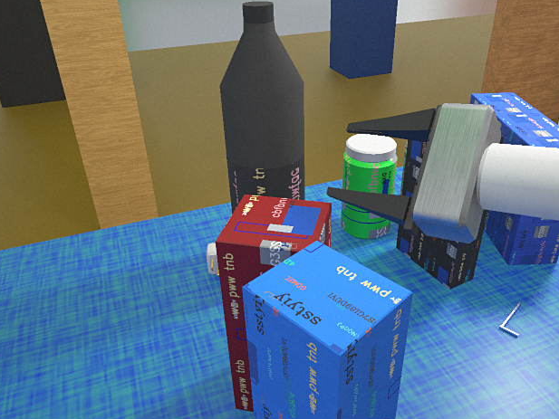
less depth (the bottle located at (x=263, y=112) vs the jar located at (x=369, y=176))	the bottle
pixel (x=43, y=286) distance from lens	60.1 centimeters
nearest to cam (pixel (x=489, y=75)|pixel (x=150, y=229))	pixel (x=150, y=229)
